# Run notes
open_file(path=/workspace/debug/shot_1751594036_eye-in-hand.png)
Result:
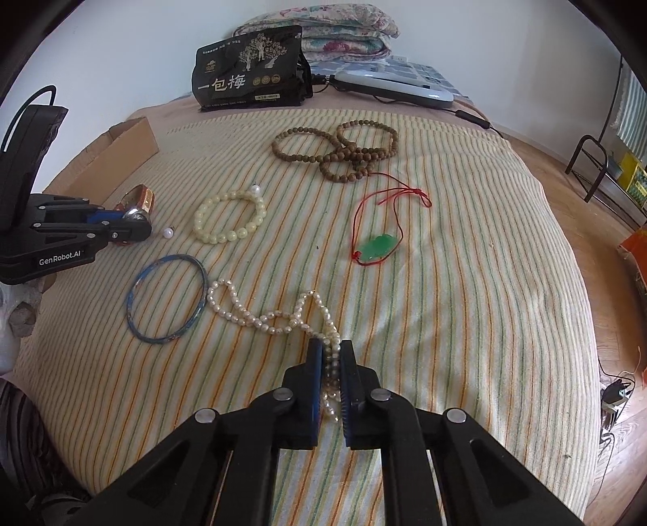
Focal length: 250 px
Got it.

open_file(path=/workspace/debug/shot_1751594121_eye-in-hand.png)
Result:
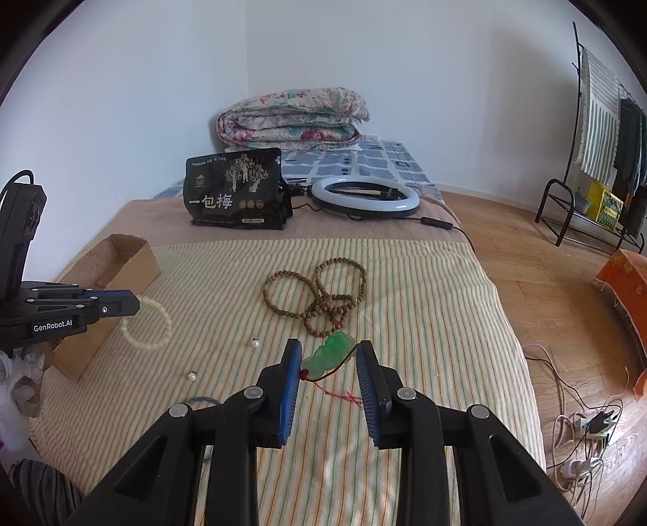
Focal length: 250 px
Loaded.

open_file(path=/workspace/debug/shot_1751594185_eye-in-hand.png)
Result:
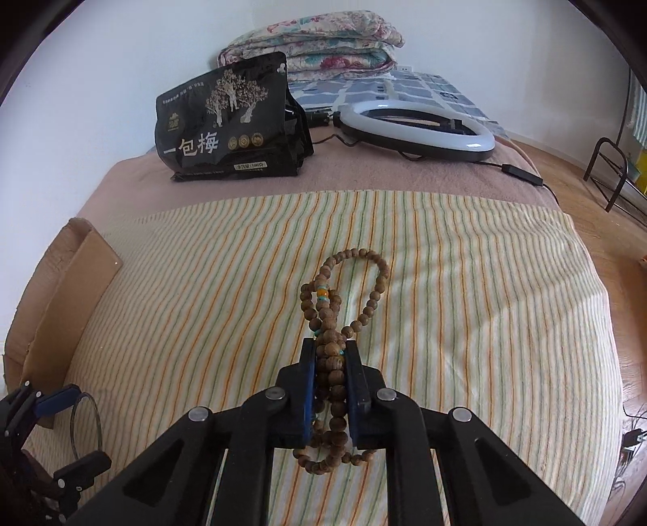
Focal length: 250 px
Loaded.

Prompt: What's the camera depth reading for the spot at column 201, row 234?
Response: 22.9 centimetres

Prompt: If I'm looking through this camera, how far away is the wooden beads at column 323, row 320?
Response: 11.7 centimetres

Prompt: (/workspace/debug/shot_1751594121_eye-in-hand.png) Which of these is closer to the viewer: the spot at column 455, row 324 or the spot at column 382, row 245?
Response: The spot at column 455, row 324

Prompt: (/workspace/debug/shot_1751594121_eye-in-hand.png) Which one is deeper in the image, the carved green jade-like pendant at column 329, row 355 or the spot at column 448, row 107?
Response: The spot at column 448, row 107

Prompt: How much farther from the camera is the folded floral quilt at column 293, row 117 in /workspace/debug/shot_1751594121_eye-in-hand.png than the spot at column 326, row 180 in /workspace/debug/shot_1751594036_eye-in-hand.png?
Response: 78.3 centimetres

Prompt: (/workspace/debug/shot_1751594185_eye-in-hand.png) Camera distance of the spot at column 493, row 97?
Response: 89.4 centimetres

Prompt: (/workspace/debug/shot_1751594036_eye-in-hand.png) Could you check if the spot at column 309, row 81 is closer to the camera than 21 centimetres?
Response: No

